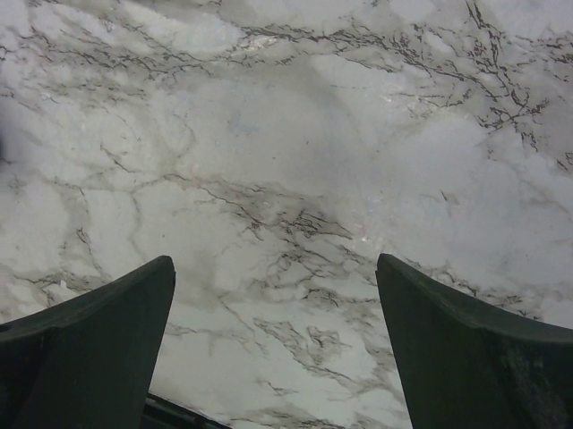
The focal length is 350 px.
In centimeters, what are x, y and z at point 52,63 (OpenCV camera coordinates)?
(-15.9, -10.2, 23.3)

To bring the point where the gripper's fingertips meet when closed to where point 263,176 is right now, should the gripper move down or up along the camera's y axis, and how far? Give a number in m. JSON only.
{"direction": "up", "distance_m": 0.046}

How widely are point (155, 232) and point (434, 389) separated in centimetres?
22.1

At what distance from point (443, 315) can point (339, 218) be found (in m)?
0.16

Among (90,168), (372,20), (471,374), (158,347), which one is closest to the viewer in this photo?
(471,374)

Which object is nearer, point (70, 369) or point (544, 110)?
point (70, 369)

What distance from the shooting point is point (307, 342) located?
271 millimetres

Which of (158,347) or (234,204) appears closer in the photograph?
(158,347)

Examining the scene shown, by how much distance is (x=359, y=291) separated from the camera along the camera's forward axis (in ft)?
0.83

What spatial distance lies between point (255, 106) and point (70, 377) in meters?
0.18

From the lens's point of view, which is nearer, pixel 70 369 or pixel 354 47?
pixel 70 369

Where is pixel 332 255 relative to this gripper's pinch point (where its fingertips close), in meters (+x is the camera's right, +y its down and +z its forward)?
(0.037, 0.008, 0.098)

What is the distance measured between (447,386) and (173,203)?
213mm

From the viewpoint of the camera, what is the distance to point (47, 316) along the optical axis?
8.5 cm

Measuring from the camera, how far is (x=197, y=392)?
0.30 metres

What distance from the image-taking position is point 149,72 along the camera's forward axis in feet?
0.74

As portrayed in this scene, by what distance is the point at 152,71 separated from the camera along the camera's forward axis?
0.23 meters

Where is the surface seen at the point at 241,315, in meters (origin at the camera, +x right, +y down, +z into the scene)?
(-0.037, 0.077, 0.272)

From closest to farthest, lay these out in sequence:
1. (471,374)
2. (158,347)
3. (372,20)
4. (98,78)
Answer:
(471,374), (158,347), (372,20), (98,78)

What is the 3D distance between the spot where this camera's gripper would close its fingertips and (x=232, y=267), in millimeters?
118

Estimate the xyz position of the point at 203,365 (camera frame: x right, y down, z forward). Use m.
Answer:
(-0.071, 0.124, 0.291)

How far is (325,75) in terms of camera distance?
0.697 feet

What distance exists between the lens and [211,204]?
9.74 inches

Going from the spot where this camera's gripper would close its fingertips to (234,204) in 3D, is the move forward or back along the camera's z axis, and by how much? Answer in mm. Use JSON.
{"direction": "forward", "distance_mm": 96}

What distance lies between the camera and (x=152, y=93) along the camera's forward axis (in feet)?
0.75

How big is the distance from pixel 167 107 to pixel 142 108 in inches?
0.70

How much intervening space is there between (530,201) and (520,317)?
0.17 metres
